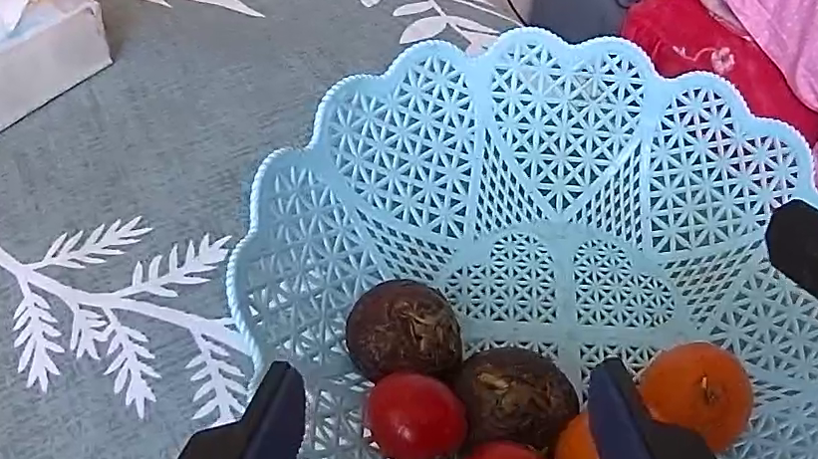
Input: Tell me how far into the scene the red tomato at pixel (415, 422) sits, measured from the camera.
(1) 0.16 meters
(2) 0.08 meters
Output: 1
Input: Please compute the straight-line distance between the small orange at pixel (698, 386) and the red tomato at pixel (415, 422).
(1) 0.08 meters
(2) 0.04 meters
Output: 1
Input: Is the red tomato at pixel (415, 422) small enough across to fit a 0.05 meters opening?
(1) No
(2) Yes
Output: 2
